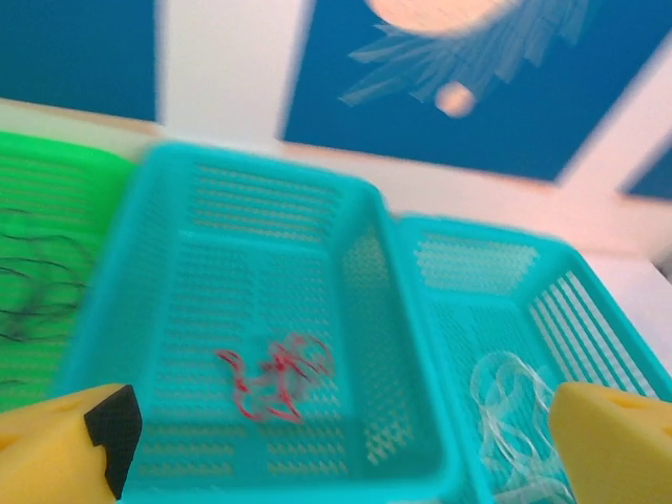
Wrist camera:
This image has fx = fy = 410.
(1) How far left or right should I steer the arm to line up with the green basket at x=63, y=173?
Solution: left by 27.9 cm
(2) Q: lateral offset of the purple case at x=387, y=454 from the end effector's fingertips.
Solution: no purple case visible
